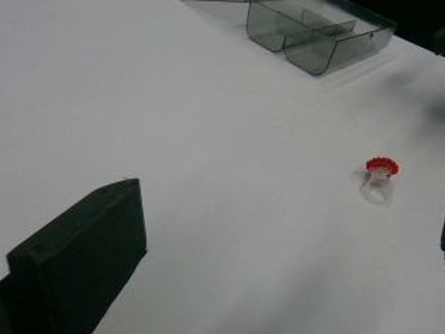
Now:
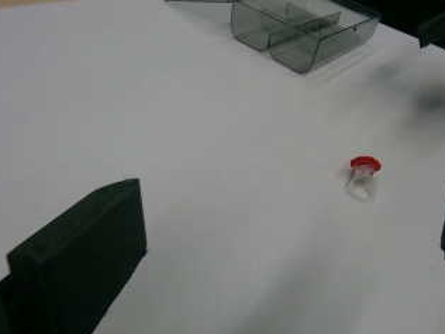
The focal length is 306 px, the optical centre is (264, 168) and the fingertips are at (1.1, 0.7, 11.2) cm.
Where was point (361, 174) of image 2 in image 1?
[377, 175]
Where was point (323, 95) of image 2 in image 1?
[337, 98]
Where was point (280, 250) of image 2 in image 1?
[291, 249]
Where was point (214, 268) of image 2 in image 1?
[220, 265]
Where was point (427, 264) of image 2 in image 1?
out of view
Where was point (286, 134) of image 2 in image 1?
[299, 134]
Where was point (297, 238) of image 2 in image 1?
[310, 238]
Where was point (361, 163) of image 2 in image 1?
[377, 165]
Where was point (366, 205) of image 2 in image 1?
[382, 208]
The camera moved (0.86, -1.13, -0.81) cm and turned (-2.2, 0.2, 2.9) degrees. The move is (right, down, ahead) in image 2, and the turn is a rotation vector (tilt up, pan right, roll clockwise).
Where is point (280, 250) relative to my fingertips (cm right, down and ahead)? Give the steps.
Match in image 1: (291, 249)
Lens distortion: small
Without the rotation = (291, 249) rotated by (2.2, -0.2, -2.9) degrees = (293, 235)
Shift in y = 235 - 250 = -15 px
Pixels from centre = 235 - 168 = 67 px
Depth = (focal length * move down - pixels from centre * move ahead) / shift = (306 * (-1.13) - 67 * (-0.81)) / (-15) = (-345.78 - (-54.27)) / (-15) = -291.51 / (-15) = 19.4 cm
Right of the camera = (x - centre x) * depth / focal length = (280 - 264) * 19.4 / 306 = 1.0 cm
Down from the camera = (y - centre y) * depth / focal length = (250 - 168) * 19.4 / 306 = 5.2 cm
From the fingertips = (right, down, depth) - fingertips = (1.0, 5.2, 19.4) - (1.1, 0.7, 11.2) = (-0.1, 4.5, 8.2) cm
Would closing now pinch that exact spot? no
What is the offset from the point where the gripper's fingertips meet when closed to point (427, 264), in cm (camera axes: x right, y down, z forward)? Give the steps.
Match in image 1: out of view, so can't triangulate
Estimated depth ≈ 20.3 cm
Right of the camera = (x - centre x) * depth / focal length = (427 - 264) * 20.3 / 306 = 10.8 cm
Down from the camera = (y - centre y) * depth / focal length = (264 - 168) * 20.3 / 306 = 6.4 cm
From the fingertips = (right, down, depth) - fingertips = (10.8, 6.4, 20.3) - (1.1, 0.7, 11.2) = (9.7, 5.7, 9.1) cm
Would closing now pinch that exact spot? no
